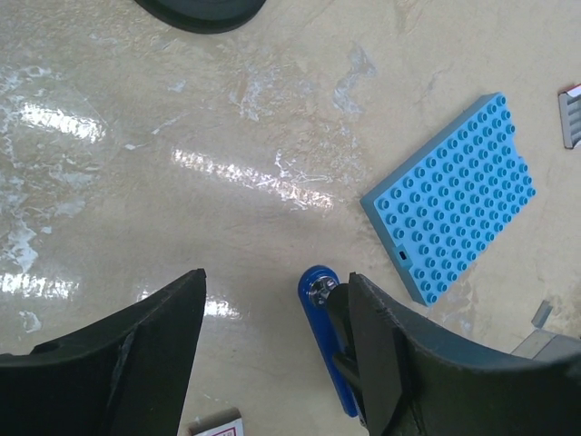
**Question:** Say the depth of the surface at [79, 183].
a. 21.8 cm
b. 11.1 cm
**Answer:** a.

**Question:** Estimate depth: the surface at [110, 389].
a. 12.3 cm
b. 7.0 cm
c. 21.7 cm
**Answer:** b.

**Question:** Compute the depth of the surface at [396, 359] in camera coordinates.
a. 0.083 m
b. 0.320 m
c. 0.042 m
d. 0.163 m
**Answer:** a.

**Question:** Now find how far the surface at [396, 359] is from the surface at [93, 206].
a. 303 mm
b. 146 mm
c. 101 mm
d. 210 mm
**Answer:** d.

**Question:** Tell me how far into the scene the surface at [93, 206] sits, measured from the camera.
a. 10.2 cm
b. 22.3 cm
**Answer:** b.

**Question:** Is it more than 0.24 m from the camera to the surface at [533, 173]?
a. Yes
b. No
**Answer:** a.

